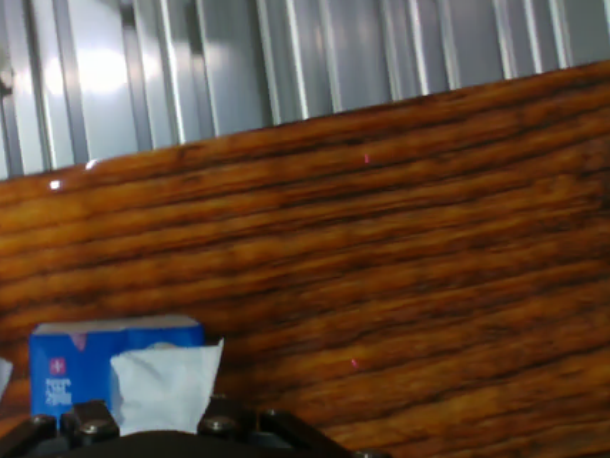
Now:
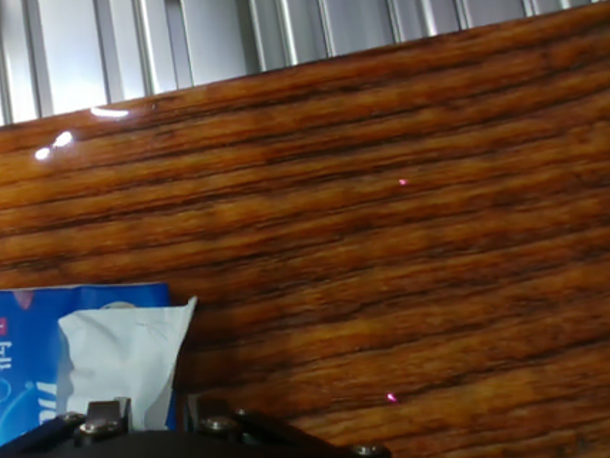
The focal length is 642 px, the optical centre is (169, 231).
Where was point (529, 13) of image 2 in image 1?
[507, 76]
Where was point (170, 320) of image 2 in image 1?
[205, 359]
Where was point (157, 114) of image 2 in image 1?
[184, 162]
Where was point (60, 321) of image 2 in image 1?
[112, 361]
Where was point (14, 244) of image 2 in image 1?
[57, 280]
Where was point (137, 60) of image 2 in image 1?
[165, 110]
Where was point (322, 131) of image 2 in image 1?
[329, 180]
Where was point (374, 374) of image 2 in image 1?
[368, 393]
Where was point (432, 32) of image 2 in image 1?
[425, 91]
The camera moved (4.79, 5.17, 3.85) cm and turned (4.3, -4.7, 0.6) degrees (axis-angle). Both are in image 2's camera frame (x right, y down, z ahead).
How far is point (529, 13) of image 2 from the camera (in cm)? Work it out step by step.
In image 1: (507, 76)
Lens distortion: small
With the camera's turn undone = (507, 76) rotated by (-4.3, 4.7, -0.6) degrees = (570, 116)
Shift in y = 116 - 13 = 103 px
Pixels from centre = 116 - 231 = -115 px
Depth = (focal length · move down - pixels from centre · move ahead) / shift = (642 · 5.17 - (-115) · 3.85) / 103 = (3319.14 - (-442.75)) / 103 = 3761.89 / 103 = 36.5 cm
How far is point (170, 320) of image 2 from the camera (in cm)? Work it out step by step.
In image 1: (205, 359)
Lens distortion: small
With the camera's turn undone = (205, 359) rotated by (-4.3, 4.7, -0.6) degrees = (261, 411)
Shift in x = 261 - 170 = 91 px
Pixels from centre = 261 - 169 = 92 px
Depth = (focal length · move right - pixels from centre · move ahead) / shift = (642 · 4.79 - 92 · 3.85) / 91 = (3075.18 - 354.2) / 91 = 2720.98 / 91 = 29.9 cm
